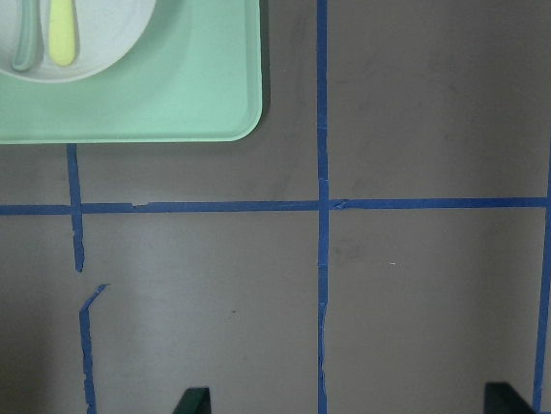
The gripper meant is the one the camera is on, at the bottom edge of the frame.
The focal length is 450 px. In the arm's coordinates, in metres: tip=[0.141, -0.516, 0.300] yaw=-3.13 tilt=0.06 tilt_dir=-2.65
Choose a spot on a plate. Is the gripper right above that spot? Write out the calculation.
Plate: pixel (110, 24)
Spot straight below the gripper: (309, 268)
Gap right in the picture ≈ -0.179 m
Gap up in the picture ≈ 0.234 m
Picture right, in the arm's axes = (cos(yaw), sin(yaw)) = (cos(-3.13), sin(-3.13)) = (-1.000, -0.012)
Picture up, in the arm's axes = (-sin(yaw), cos(yaw)) = (0.012, -1.000)
Move = gap right × picture right + gap up × picture up = -0.179 × (-1.000, -0.012) + 0.234 × (0.012, -1.000) = (0.182, -0.232) m
New position = tip + move = (0.141, -0.516) + (0.182, -0.232) = (0.323, -0.748) m
Length of the move = √(0.182² + (-0.232)²) = 0.295 m
Lined up (within 0.02 m)? 0.295 ≥ 0.02, so no
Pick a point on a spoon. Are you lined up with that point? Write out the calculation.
Spoon: pixel (59, 57)
Spot straight below the gripper: (309, 268)
Gap right in the picture ≈ -0.228 m
Gap up in the picture ≈ 0.205 m
Picture right, in the arm's axes = (cos(yaw), sin(yaw)) = (cos(-3.13), sin(-3.13)) = (-1.000, -0.012)
Picture up, in the arm's axes = (-sin(yaw), cos(yaw)) = (0.012, -1.000)
Move = gap right × picture right + gap up × picture up = -0.228 × (-1.000, -0.012) + 0.205 × (0.012, -1.000) = (0.230, -0.202) m
New position = tip + move = (0.141, -0.516) + (0.230, -0.202) = (0.371, -0.718) m
Length of the move = √(0.230² + (-0.202)²) = 0.306 m
Lined up (within 0.02 m)? 0.306 ≥ 0.02, so no
